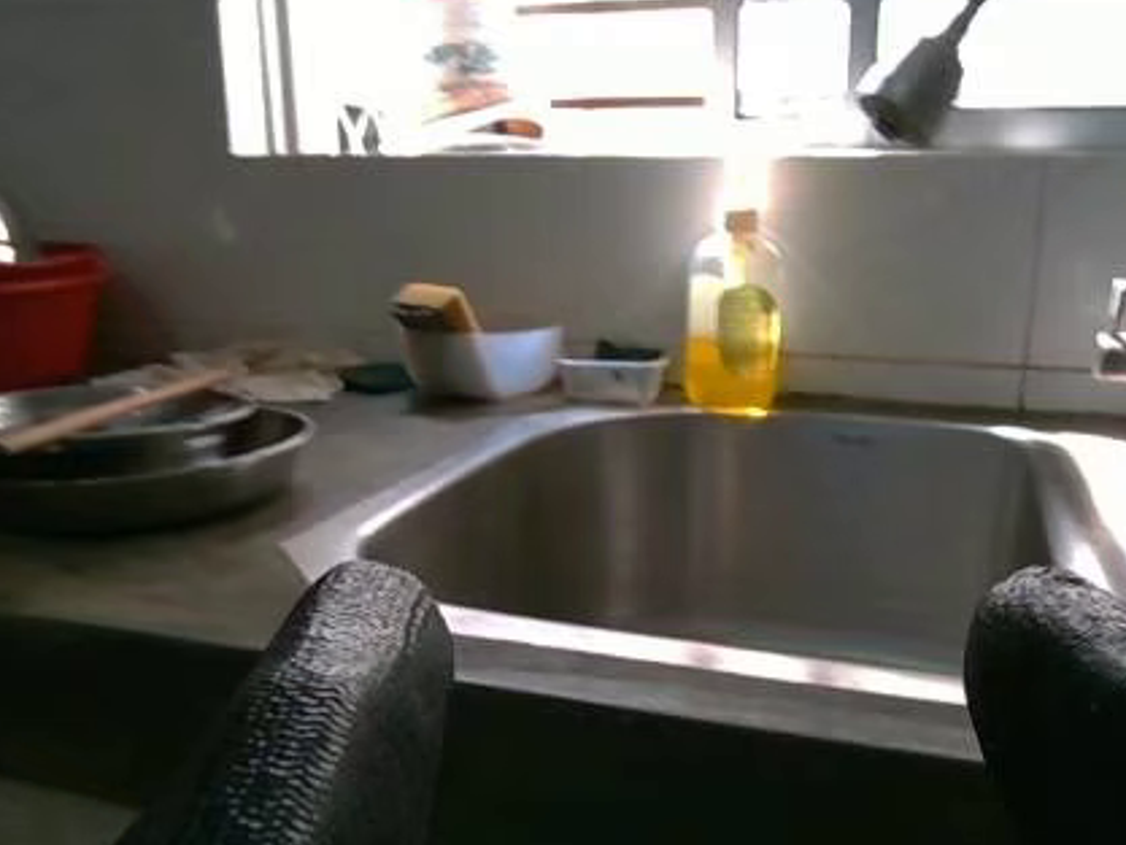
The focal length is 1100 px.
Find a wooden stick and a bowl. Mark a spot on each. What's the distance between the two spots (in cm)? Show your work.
Wooden stick: pixel (41, 433), depth: about 48.2 cm
Bowl: pixel (468, 365), depth: about 82.1 cm
Offset across the image: about 16.0 cm
Depth offset = 82.1 - 48.2 = 33.9 cm
Distance = sqrt(offset across the image^2 + depth offset^2) = sqrt(16.0^2 + 33.9^2) = 37.5 cm
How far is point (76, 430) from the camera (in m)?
0.507
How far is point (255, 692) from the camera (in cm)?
7.3
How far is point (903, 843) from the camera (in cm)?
33.4
